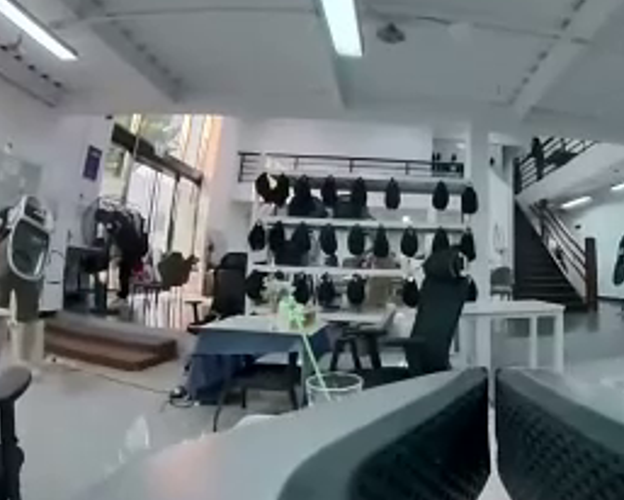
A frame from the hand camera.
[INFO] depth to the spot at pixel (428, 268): 210 cm
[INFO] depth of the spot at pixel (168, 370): 383 cm
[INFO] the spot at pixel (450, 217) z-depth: 320 cm
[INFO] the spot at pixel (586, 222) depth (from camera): 382 cm
